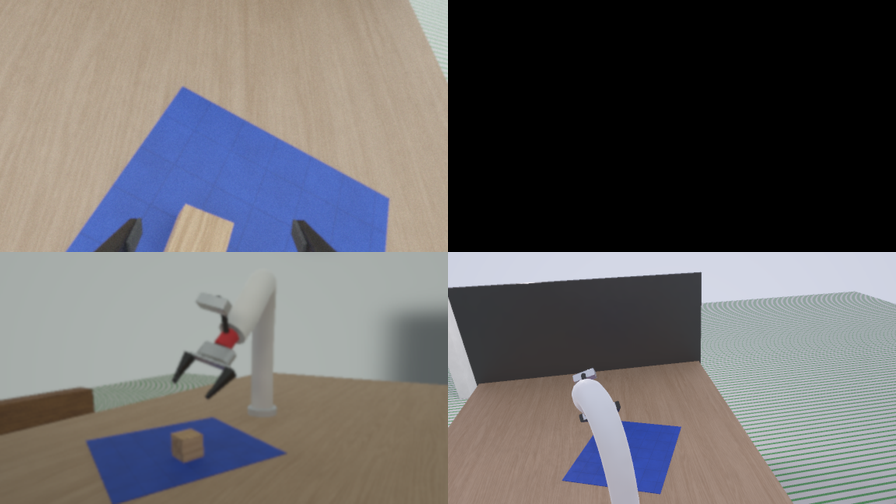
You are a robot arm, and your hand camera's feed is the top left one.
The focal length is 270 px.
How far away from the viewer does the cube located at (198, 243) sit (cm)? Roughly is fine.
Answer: 23
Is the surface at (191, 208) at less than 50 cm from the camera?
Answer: yes
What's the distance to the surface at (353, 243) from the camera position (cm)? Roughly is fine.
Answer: 32
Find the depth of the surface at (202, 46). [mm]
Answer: 407
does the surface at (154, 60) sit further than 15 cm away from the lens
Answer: yes
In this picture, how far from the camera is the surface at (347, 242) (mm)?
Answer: 320
